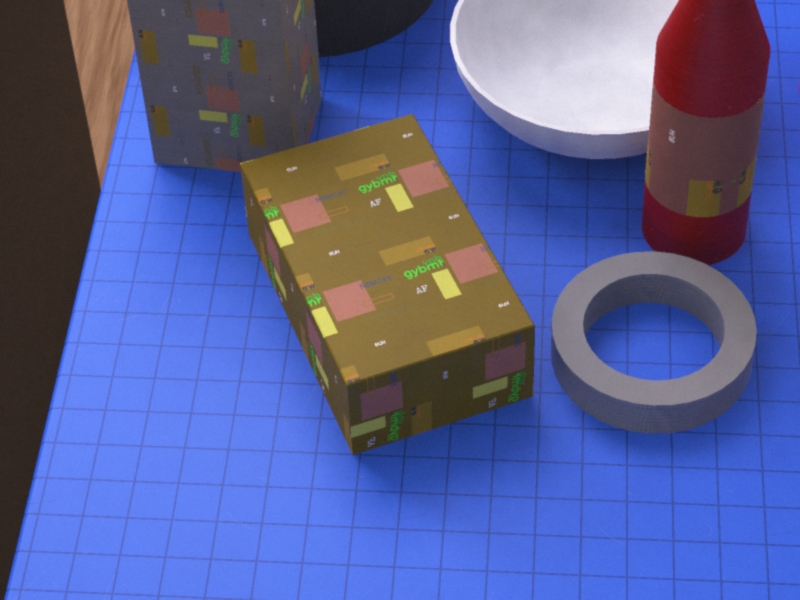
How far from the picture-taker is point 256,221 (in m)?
1.16

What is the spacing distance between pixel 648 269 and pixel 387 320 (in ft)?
0.53

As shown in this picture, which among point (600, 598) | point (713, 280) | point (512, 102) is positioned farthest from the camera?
point (512, 102)

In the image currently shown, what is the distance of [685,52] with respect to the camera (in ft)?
3.52

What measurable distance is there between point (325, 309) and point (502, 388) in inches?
4.08

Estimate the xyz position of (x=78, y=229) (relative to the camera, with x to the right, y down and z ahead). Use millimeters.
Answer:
(-363, -80, 2341)

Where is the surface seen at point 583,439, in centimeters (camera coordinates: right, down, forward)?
(9.7, 7.4, 109.7)

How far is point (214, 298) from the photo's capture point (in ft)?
3.84

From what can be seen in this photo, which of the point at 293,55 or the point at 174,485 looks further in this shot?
the point at 293,55

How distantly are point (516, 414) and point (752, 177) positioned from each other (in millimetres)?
189

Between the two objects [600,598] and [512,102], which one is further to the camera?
[512,102]

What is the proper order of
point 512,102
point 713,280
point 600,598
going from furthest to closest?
point 512,102, point 713,280, point 600,598

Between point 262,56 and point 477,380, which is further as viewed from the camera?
point 262,56

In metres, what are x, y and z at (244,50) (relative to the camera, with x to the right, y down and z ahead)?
(-0.087, -0.140, 1.163)

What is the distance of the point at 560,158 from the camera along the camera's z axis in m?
1.24

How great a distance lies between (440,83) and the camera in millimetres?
1285

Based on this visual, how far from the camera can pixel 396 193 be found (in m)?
1.14

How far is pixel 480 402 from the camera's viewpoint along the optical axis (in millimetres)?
1102

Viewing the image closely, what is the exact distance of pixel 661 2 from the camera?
50.67 inches

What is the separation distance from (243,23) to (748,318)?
0.32 metres

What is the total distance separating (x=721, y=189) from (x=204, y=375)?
0.985 ft

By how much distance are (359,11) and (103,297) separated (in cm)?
25.2

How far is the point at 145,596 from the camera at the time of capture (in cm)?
104.0
